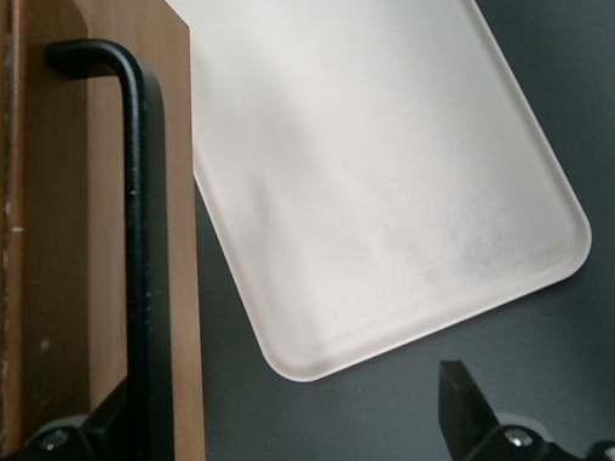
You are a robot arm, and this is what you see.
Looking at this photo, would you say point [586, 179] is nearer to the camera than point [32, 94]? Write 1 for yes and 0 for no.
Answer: 0
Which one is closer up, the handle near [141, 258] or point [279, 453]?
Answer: The handle near [141, 258].
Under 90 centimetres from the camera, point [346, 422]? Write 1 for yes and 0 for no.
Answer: 1
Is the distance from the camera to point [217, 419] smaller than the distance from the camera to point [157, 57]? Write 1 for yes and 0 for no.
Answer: 0
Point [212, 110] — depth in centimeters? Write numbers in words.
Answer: Forty-one centimetres.
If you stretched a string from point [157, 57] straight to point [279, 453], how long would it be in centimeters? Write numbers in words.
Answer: Thirty-one centimetres.
